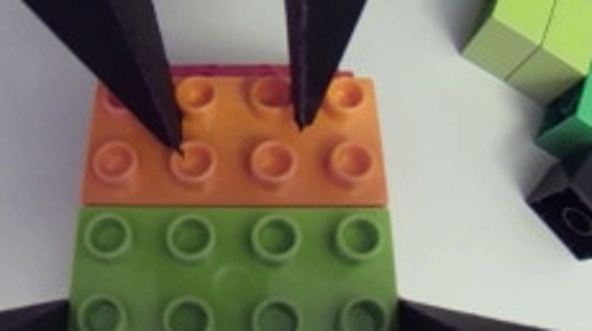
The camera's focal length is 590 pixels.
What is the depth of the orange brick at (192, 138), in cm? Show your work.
Physical size: about 6.4 cm
Opposite edges: (91, 137), (378, 140)
Size in pixels = sqrt((378 - 91)^2 + (140 - 137)^2) = 287 px
Depth = focal length * physical size / size in pixels = 590 * 6.4 / 287 = 13.2 cm
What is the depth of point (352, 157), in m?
0.119
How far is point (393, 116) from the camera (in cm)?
19.3
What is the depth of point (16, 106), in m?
0.194
